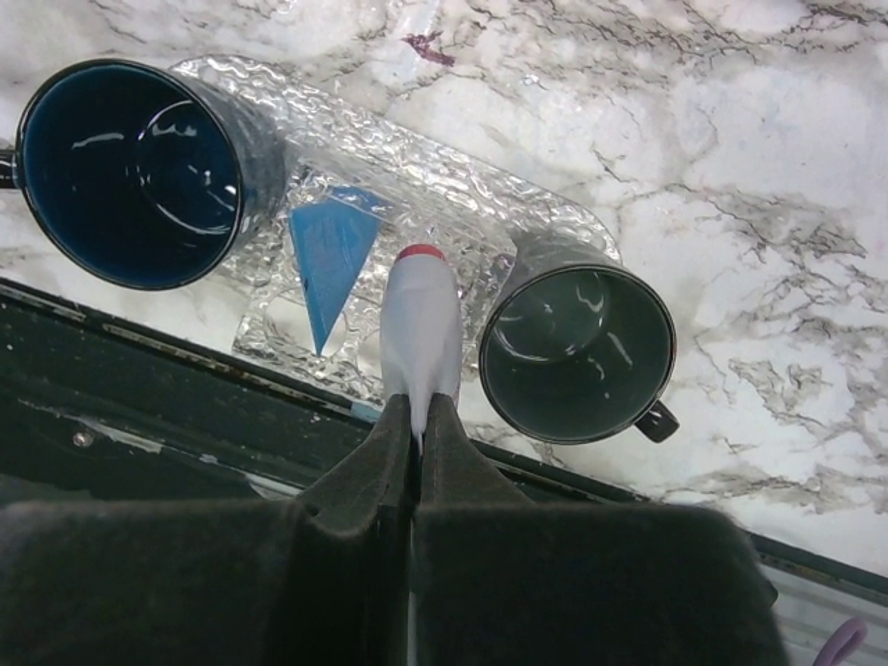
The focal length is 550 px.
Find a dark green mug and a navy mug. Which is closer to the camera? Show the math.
Dark green mug: at (577, 339), depth ≈ 33.1 cm
Navy mug: at (146, 169), depth ≈ 27.6 cm
Depths: 27.6 < 33.1
Answer: navy mug
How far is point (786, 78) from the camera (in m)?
0.290
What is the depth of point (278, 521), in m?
0.040
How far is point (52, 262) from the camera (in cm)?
31.5
